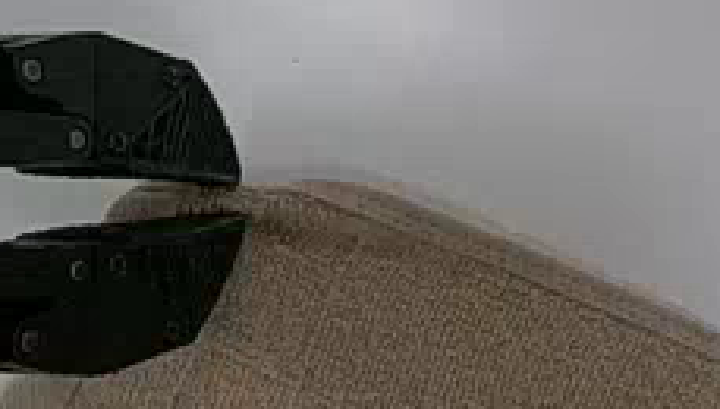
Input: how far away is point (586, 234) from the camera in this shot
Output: About 0.201 metres.
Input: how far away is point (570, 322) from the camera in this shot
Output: About 0.191 metres.
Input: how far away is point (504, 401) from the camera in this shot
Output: About 0.186 metres.
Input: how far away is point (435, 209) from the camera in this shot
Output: About 0.202 metres.
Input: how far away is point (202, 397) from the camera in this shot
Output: About 0.190 metres.
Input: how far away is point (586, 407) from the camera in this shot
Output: About 0.185 metres.
